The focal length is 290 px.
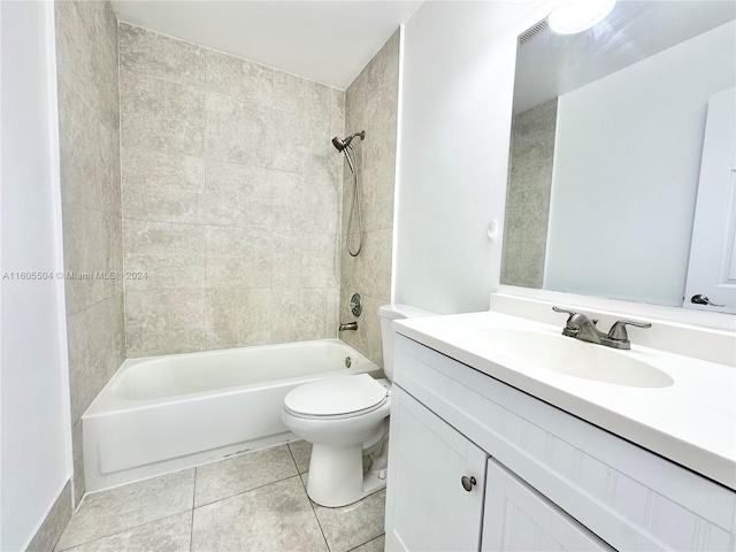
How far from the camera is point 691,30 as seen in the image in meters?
0.71

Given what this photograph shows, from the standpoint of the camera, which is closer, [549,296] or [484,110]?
[549,296]

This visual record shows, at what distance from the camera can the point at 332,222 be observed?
91.0 inches

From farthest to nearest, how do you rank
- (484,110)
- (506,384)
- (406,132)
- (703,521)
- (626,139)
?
(406,132) > (484,110) > (626,139) > (506,384) > (703,521)

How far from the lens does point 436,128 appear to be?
1413mm

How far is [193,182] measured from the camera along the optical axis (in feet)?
6.14

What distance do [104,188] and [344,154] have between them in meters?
1.44

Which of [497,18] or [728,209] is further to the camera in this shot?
[497,18]

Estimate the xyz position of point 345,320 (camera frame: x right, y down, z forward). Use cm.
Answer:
(-18, 35, 231)

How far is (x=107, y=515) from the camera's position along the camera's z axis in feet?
3.82

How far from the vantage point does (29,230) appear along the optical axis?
914mm

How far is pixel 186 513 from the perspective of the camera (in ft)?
3.89

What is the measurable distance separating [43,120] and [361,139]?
1.54m

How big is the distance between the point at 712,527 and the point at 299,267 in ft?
7.03

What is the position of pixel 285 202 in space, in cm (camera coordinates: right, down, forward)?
(-60, -53, 214)

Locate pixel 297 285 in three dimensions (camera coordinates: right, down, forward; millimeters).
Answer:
(-542, 75, 2240)

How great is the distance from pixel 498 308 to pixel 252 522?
1.27m

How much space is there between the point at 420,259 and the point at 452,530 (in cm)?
109

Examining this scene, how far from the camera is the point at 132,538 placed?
1073 mm

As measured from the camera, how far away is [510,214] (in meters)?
1.09

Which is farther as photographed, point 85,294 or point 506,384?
point 85,294

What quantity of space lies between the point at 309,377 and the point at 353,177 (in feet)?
4.62

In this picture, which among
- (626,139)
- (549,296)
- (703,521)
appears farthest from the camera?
(549,296)
